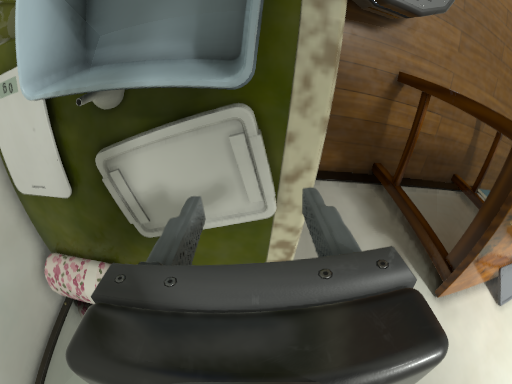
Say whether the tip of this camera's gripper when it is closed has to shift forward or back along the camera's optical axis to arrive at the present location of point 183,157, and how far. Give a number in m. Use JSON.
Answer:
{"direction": "forward", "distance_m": 0.096}

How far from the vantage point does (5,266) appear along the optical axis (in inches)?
10.02

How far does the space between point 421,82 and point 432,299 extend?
79.5 centimetres

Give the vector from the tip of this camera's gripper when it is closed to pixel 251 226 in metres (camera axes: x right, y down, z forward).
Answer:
(-0.004, 0.043, 0.178)

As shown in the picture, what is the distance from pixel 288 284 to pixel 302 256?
2.175 feet

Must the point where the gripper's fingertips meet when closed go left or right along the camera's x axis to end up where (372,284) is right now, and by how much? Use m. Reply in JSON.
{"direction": "right", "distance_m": 0.038}

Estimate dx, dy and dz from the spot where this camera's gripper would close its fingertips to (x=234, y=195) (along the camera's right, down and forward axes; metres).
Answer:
(-0.025, -0.004, 0.129)

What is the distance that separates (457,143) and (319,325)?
157.3cm

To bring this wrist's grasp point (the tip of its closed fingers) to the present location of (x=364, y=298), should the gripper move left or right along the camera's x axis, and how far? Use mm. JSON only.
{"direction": "right", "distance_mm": 34}

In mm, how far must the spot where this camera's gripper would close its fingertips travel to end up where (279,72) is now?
144

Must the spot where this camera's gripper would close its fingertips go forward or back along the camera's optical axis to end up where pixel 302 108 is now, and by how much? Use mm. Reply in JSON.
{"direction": "forward", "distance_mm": 75}

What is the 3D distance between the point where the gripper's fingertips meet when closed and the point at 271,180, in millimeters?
114

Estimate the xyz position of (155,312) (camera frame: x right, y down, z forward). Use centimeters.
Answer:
(-2.9, 3.5, 5.7)

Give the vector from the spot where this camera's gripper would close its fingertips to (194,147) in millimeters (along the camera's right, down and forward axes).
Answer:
(-67, -59, 89)

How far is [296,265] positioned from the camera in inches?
2.87

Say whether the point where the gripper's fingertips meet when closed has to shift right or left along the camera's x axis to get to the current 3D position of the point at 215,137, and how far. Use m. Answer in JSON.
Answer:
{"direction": "left", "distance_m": 0.042}

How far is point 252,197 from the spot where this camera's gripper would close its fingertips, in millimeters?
127

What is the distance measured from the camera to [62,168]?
0.255 meters

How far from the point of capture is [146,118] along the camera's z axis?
0.240 meters

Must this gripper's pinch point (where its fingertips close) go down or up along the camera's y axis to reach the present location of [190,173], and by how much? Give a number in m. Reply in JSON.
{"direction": "up", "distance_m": 0.031}
